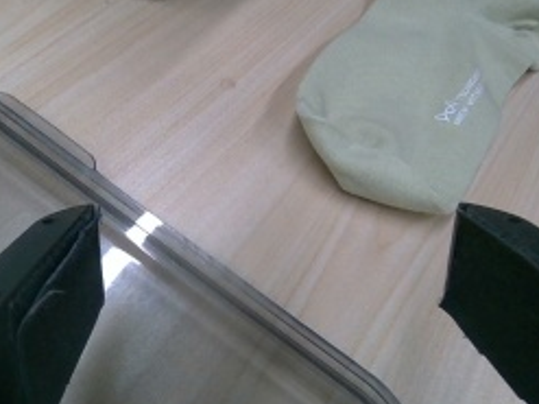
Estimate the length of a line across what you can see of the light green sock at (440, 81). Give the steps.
Real size: about 7.5 cm
Endpoints: (354, 25), (498, 120)
Apparent size = sqrt((498 - 354)^2 + (120 - 25)^2) = 173 px
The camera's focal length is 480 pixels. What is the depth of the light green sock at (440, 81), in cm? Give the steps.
Depth = focal length * real size / apparent size = 480 * 7.5 / 173 = 20.8 cm
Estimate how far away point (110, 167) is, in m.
0.15
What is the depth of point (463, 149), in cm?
18.8
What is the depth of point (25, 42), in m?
0.17
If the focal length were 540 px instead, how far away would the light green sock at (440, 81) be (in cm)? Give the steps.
Depth = focal length * real size / apparent size = 540 * 7.5 / 173 = 23.4 cm
